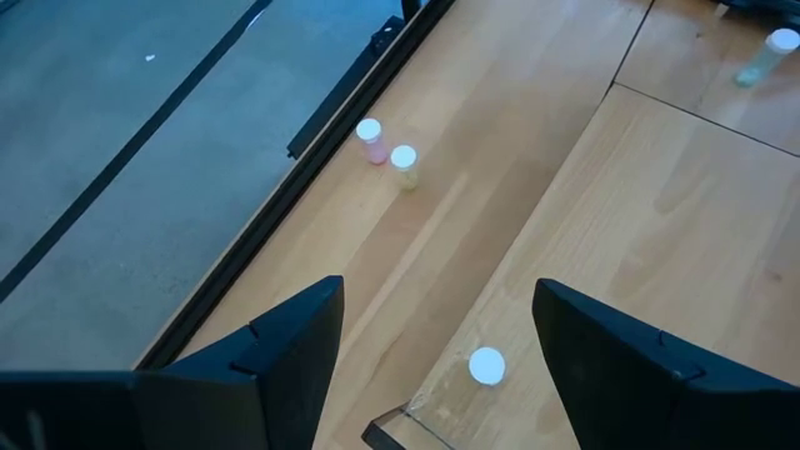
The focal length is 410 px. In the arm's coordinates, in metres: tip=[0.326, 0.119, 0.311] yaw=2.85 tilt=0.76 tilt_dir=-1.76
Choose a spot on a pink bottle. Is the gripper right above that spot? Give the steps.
Pink bottle: pixel (371, 138)
Spot straight below the gripper: (448, 371)
Offset right in the image ≈ -0.070 m
Offset up in the image ≈ 0.238 m
Image right, in the arm's axes = (cos(yaw), sin(yaw)) = (cos(2.85), sin(2.85)) = (-0.958, 0.287)
Image up, in the arm's axes = (-sin(yaw), cos(yaw)) = (-0.287, -0.958)
Move = offset right · image right + offset up · image up = -0.070 · (-0.958, 0.287) + 0.238 · (-0.287, -0.958) = (-0.001, -0.248) m
Goal = tip + move = (0.326, 0.119) + (-0.001, -0.248) = (0.325, -0.129) m
Length of the move = √((-0.001)² + (-0.248)²) = 0.248 m
Lined up (within 0.02 m)? 0.248 ≥ 0.02, so no
